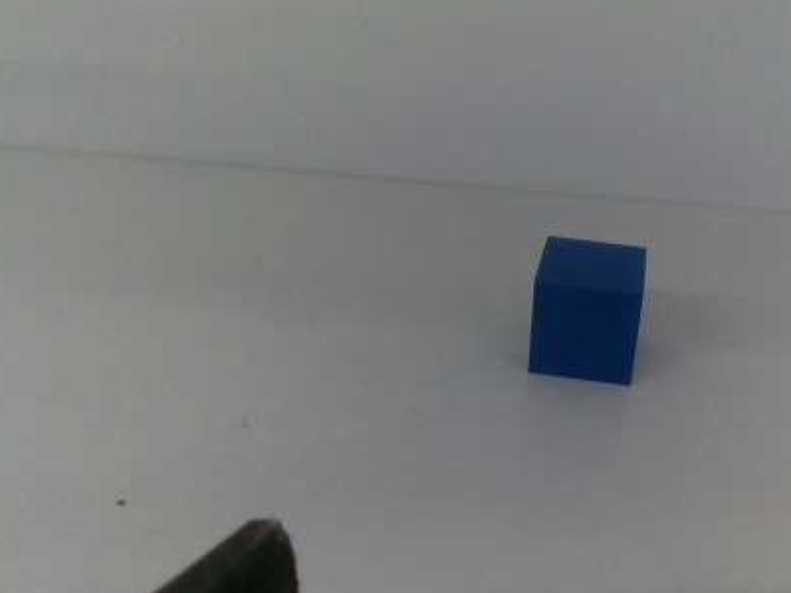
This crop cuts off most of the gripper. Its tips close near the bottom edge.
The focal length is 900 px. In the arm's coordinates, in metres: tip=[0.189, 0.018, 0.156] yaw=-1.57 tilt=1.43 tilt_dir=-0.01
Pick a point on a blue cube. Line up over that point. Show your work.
Blue cube: pixel (589, 310)
Going straight down, the gripper lands: below the image
Offset right in the image ~ 0.027 m
Offset up in the image ~ 0.288 m
Image right, in the arm's axes = (cos(yaw), sin(yaw)) = (cos(-1.57), sin(-1.57)) = (0.001, -1.000)
Image up, in the arm's axes = (-sin(yaw), cos(yaw)) = (1.000, 0.001)
Move = offset right * image right + offset up * image up = 0.027 * (0.001, -1.000) + 0.288 * (1.000, 0.001) = (0.288, -0.027) m
New position = tip + move = (0.189, 0.018) + (0.288, -0.027) = (0.477, -0.009) m
Distance to move = sqrt(0.288**2 + (-0.027)**2) = 0.289 m
Lined up to begin with (within 0.02 m)? 0.289 >= 0.02, so no
